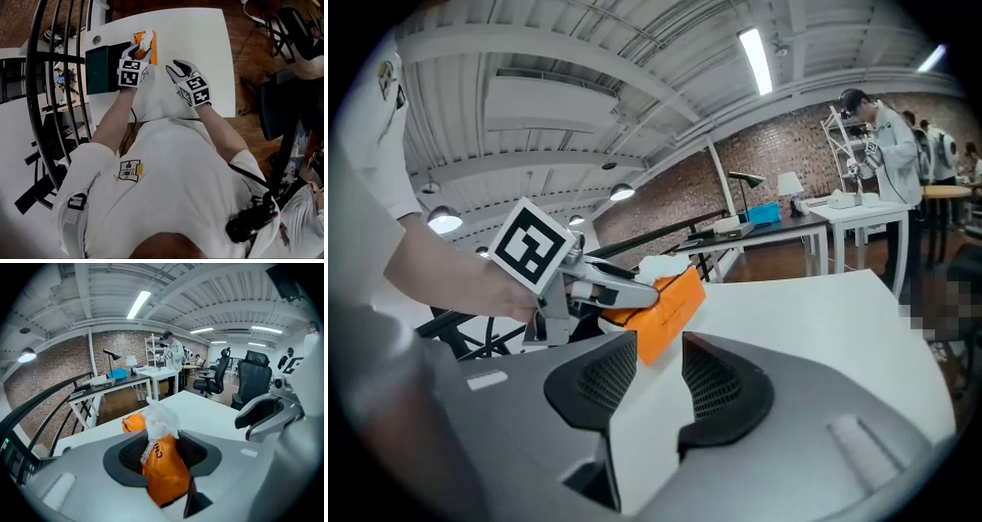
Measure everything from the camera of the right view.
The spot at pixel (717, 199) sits two hundred seventy-one centimetres from the camera.
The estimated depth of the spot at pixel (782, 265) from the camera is one hundred sixty-three centimetres.
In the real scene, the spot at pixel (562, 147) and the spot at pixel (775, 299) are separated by two hundred eighty-five centimetres, point to point.
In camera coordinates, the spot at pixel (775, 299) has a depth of twenty-six centimetres.
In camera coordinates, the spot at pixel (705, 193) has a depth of two hundred seventy-nine centimetres.
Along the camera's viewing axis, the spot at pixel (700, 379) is eight centimetres out.
